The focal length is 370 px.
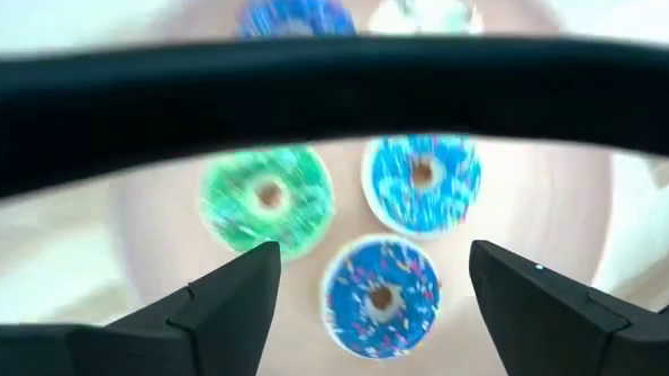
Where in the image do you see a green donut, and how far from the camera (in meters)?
[267,198], 0.155 meters

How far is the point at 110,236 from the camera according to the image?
0.17m

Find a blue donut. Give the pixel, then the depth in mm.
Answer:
[379, 296], 160 mm

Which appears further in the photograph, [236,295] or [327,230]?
[327,230]

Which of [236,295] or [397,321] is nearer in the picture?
[236,295]

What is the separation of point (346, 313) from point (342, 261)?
2.3 cm

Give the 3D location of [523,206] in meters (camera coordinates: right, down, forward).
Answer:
(0.091, 0.009, 0.172)

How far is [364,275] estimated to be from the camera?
0.16 m

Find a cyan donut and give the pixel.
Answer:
[425, 182]

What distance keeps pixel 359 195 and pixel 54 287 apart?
14.4 cm

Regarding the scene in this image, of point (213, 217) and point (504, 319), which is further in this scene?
point (213, 217)

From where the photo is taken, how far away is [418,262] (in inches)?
6.32

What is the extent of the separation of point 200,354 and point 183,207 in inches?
4.01

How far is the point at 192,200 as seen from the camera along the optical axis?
0.500 ft

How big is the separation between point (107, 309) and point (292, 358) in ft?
0.29

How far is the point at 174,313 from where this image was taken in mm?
65

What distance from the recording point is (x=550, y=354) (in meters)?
0.07

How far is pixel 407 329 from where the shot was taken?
6.35 inches

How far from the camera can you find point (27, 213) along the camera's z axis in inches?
6.47

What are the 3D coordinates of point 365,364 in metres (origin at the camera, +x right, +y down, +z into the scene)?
(0.014, 0.080, 0.163)
